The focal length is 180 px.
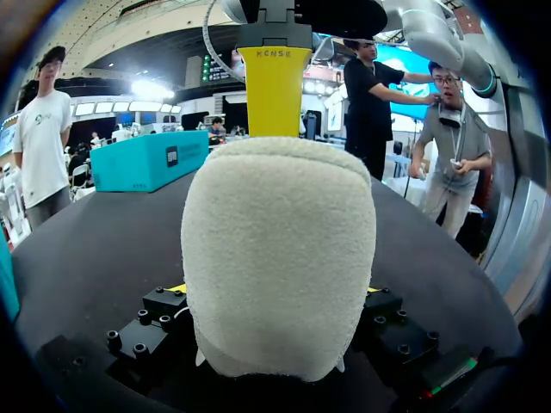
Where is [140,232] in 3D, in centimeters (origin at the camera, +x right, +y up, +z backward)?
(-19.5, -3.3, -21.3)

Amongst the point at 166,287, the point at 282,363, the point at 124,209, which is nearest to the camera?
the point at 282,363

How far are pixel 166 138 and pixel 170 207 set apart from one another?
22.7 centimetres

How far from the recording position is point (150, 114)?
4050 mm

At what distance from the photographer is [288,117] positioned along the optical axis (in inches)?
2.70

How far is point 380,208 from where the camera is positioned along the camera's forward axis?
32.9cm

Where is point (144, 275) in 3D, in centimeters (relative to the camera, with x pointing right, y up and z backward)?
(-13.3, -6.7, -14.3)

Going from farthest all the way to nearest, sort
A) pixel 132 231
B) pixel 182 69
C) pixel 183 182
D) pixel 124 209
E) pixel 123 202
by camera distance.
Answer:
pixel 182 69
pixel 183 182
pixel 123 202
pixel 124 209
pixel 132 231

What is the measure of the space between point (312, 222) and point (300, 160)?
1.6cm

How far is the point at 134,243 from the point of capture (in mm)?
188

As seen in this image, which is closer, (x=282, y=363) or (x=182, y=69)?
(x=282, y=363)

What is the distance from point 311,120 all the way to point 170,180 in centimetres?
323.2

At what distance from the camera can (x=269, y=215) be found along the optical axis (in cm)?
4.4

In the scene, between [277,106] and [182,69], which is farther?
[182,69]

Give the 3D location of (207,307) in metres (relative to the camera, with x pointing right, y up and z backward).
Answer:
(-0.021, -0.030, -0.048)

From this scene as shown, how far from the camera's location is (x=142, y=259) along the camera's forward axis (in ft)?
0.538

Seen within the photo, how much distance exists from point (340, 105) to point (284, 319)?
6054 mm

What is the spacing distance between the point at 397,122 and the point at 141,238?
13.839 ft

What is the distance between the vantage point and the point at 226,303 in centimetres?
4.6

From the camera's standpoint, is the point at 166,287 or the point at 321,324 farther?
the point at 166,287

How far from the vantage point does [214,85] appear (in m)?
3.977

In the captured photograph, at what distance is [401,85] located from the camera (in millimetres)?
918

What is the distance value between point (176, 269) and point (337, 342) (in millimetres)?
166
